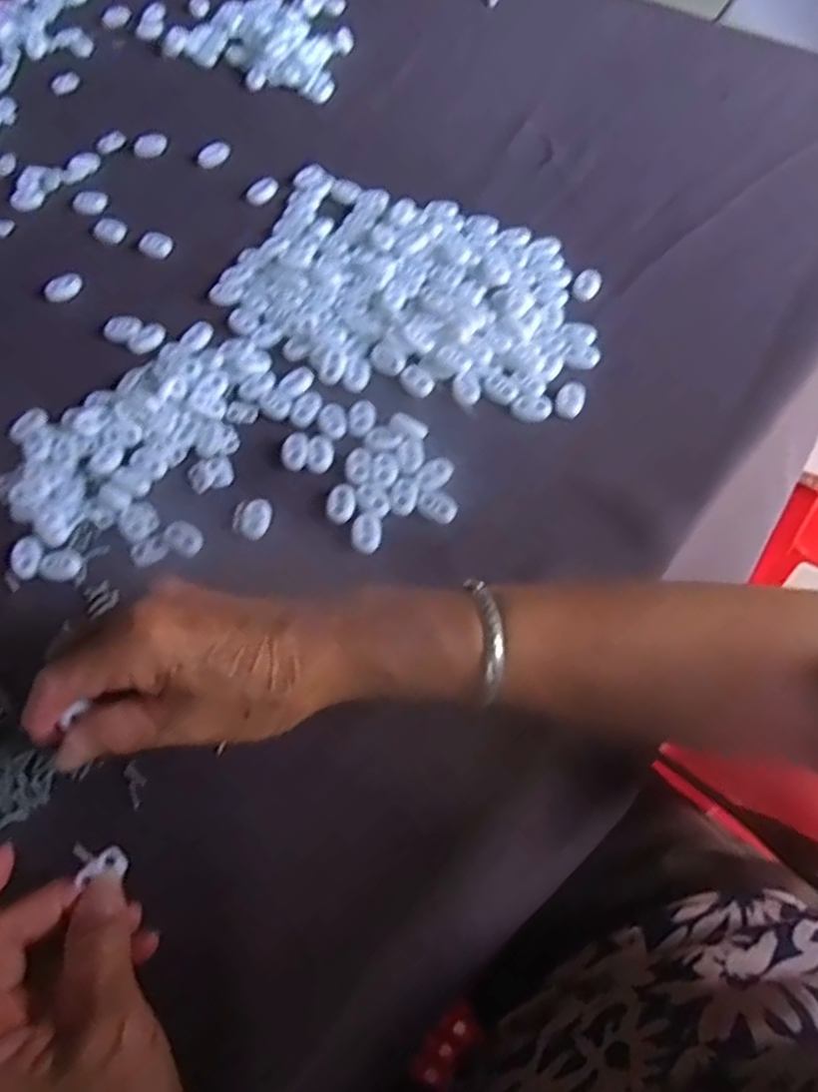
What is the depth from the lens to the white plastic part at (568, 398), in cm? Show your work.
Edge pixels: (570, 382), (570, 420)
True size across the line of sight ≈ 2.3 cm
Size in pixels = 420 - 382 = 38 px
Focal length ≈ 750 px
Distance from the camera = focal length · true size / size in pixels = 750 · 2.3 / 38 = 45.4 cm
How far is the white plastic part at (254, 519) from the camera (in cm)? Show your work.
Edge pixels: (253, 499), (253, 541)
True size across the line of sight ≈ 2.3 cm
Size in pixels = 541 - 499 = 42 px
Distance from the camera = focal length · true size / size in pixels = 750 · 2.3 / 42 = 41.1 cm
